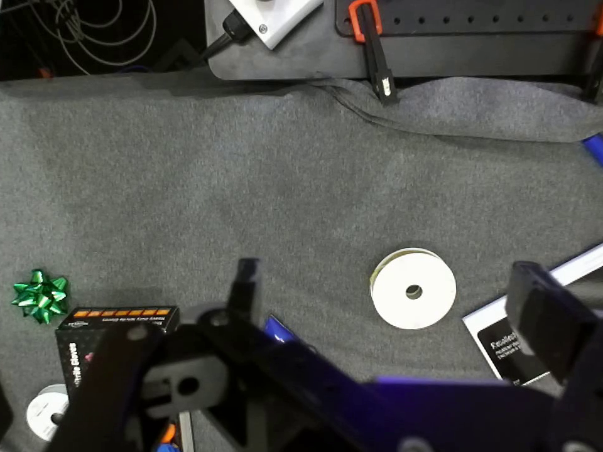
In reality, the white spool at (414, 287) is 102mm wide.
